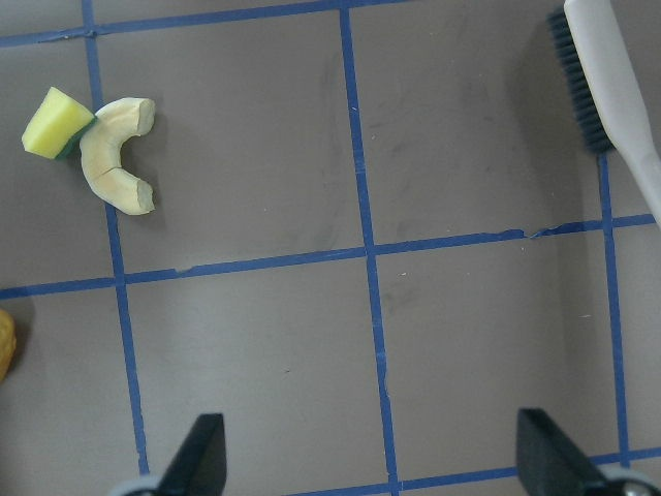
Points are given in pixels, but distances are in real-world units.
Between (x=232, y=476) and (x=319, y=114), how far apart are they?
1.214 ft

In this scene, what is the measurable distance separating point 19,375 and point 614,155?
62.6cm

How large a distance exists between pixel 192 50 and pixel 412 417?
1.379ft

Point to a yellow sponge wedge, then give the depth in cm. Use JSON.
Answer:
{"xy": [57, 123], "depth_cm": 40.9}

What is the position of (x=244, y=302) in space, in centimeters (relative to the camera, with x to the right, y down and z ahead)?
(-9.1, 5.7, 47.0)

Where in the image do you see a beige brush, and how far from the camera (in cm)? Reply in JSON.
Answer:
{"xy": [609, 84], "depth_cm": 41.2}

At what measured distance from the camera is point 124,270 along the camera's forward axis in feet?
1.529

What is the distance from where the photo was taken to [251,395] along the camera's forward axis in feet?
1.556

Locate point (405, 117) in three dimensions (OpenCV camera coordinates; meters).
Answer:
(0.067, -0.124, 0.465)

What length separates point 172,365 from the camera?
1.545ft

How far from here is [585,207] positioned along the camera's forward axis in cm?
47.3

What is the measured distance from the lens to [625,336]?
1.577 feet

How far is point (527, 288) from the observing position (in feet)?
1.563

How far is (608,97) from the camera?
1.361 feet

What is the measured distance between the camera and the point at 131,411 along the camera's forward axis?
47.2 centimetres

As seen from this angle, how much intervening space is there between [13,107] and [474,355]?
0.512 metres
